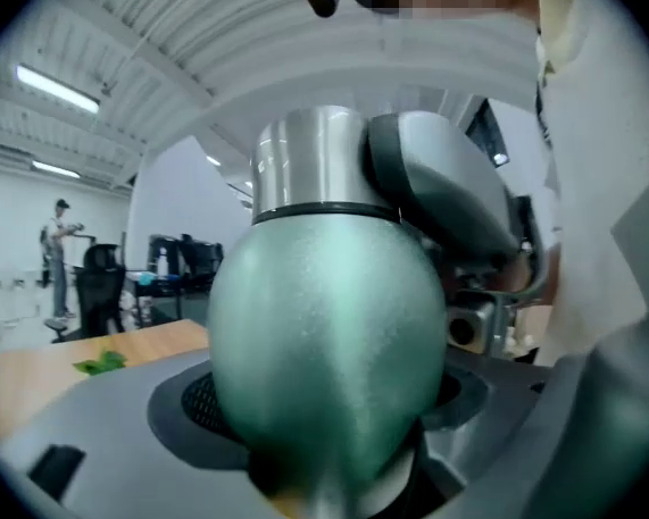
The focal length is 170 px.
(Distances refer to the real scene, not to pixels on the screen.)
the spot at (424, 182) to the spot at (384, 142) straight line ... 0.7in
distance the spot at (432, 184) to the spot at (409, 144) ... 0.6in
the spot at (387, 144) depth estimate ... 1.9in
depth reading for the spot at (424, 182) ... 1.9in
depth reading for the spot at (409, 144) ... 1.8in
